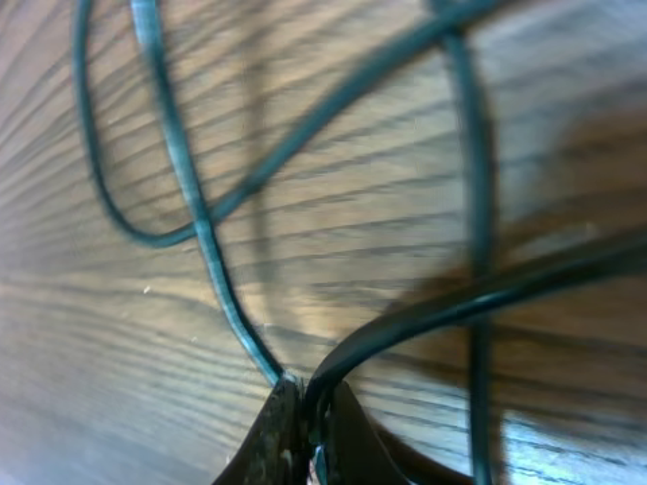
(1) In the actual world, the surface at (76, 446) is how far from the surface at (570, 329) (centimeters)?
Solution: About 23.0 cm.
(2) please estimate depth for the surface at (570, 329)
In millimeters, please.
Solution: About 83 mm.
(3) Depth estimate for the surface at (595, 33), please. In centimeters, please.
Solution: About 7.2 cm.
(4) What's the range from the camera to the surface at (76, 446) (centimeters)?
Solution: About 21.4 cm.
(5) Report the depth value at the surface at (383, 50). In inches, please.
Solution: About 3.6 in.
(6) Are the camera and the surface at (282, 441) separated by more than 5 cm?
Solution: Yep.
